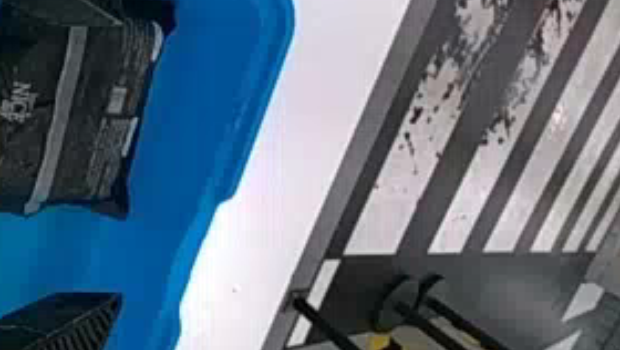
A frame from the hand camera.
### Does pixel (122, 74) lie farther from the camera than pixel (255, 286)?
no

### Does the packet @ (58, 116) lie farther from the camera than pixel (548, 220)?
no

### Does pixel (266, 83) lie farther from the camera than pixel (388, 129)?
no

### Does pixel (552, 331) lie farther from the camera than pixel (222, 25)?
yes

